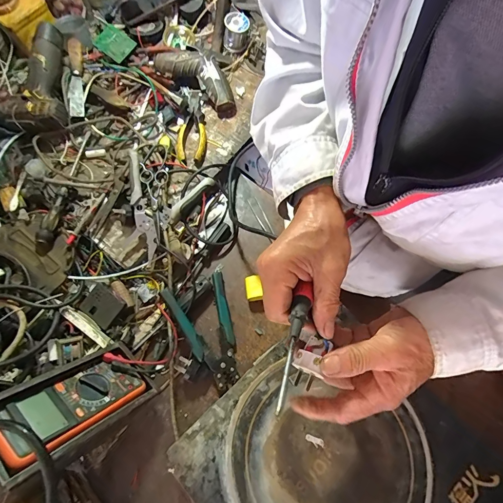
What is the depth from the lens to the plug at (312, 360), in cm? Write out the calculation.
Opposite edges: (319, 337), (305, 390)
Physical size across the view ≈ 4.9 cm
Size in the image = √((319 - 305)² + (390 - 337)²) = 55 px
Focal length ≈ 330 px
Distance from the camera = focal length · physical size / size in the image = 330 · 4.9 / 55 = 29.4 cm
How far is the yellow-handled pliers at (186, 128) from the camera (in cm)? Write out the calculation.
Opposite edges: (195, 90), (185, 165)
Physical size across the view ≈ 14.6 cm
Size in the image = √((195 - 185)² + (165 - 90)²) = 76 px
Distance from the camera = focal length · physical size / size in the image = 330 · 14.6 / 76 = 63.4 cm
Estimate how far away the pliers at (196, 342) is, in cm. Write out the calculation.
Opposite edges: (216, 271), (221, 394)
Physical size across the view ≈ 19.6 cm
Size in the image = √((221 - 216)² + (394 - 271)²) = 123 px
Distance from the camera = focal length · physical size / size in the image = 330 · 19.6 / 123 = 52.6 cm
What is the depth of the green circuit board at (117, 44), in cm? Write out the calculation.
Opposite edges: (100, 32), (128, 56)
Physical size across the view ≈ 7.6 cm
Size in the image = √((128 - 100)² + (56 - 32)²) = 37 px
Distance from the camera = focal length · physical size / size in the image = 330 · 7.6 / 37 = 67.8 cm
